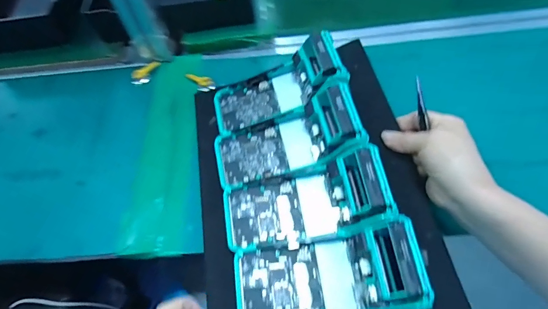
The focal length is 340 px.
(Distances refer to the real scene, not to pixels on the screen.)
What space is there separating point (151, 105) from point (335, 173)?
30.5 centimetres

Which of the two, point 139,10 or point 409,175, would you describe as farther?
point 139,10

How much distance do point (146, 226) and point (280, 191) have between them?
6.51 inches

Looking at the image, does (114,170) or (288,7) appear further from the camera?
(288,7)

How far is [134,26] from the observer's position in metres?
0.490

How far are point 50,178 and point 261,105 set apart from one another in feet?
0.959

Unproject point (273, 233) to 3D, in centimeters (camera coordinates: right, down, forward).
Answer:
(0.0, 8.4, 37.0)

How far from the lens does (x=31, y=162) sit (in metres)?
0.470

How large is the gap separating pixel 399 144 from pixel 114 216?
34.4 centimetres

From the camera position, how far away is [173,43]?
545 mm

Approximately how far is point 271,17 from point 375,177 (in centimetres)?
44.8

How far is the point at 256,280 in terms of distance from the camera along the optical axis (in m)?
0.339

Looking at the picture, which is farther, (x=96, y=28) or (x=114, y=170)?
(x=96, y=28)

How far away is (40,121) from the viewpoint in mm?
505

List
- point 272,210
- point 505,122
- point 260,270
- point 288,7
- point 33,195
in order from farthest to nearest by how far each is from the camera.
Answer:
point 288,7
point 505,122
point 33,195
point 272,210
point 260,270

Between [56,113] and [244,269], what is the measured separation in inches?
14.96

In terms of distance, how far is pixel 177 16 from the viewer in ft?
1.709

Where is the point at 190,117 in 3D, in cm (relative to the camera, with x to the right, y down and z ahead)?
(-12.0, -5.3, 49.7)

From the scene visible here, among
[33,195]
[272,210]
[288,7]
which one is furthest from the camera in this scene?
[288,7]

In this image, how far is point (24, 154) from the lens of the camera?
0.478m

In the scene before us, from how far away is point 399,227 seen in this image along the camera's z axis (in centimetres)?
31.3

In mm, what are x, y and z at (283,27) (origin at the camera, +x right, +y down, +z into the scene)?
(19, -246, 671)

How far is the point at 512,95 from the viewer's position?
0.509 meters
